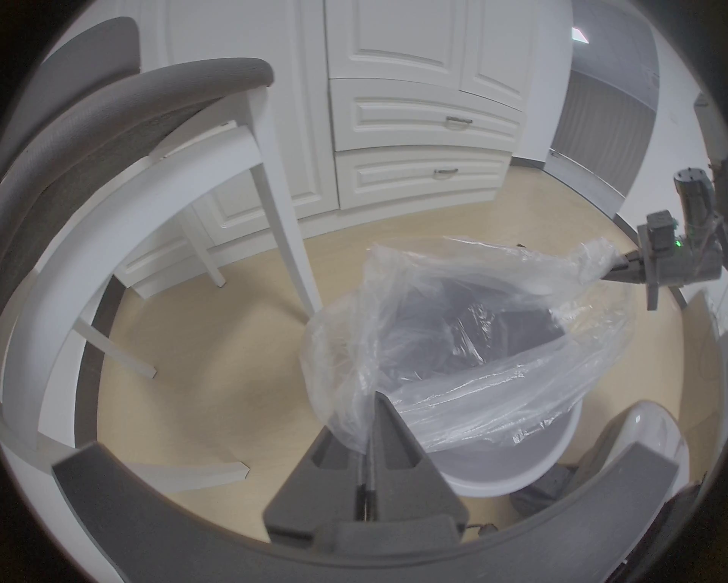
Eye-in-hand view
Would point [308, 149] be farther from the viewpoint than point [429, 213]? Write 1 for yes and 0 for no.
0

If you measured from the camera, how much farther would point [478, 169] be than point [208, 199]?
Around 24.1 cm.

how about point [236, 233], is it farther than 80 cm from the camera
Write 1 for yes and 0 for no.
0

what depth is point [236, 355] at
Around 38.4 cm.

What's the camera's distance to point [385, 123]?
Around 41.6 cm.

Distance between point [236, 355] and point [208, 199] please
Around 39.9 cm.

